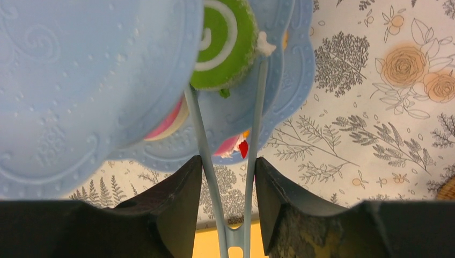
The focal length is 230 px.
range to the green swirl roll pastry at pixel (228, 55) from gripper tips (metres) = 0.06
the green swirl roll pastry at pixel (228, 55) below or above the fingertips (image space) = above
